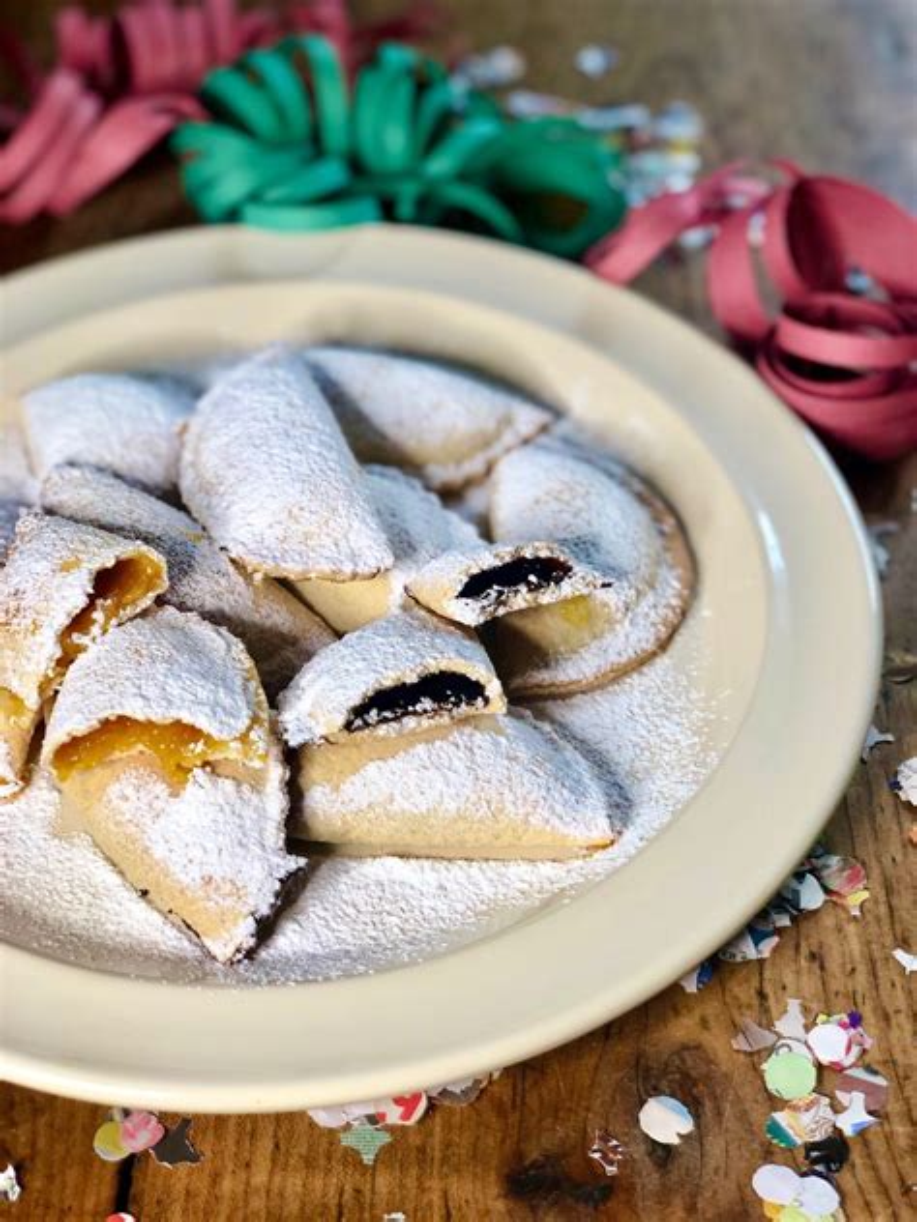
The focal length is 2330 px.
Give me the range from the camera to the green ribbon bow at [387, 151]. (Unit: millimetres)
I'd say 707 mm.
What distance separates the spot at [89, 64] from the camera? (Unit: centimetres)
I'd estimate 75.1 cm.
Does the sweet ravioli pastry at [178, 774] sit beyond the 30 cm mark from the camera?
yep
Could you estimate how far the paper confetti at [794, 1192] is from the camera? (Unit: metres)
Somewhere near 0.467 m.
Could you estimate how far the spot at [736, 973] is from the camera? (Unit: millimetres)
Its depth is about 503 mm.
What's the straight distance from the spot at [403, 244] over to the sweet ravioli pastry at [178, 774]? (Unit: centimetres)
roughly 22.9 cm
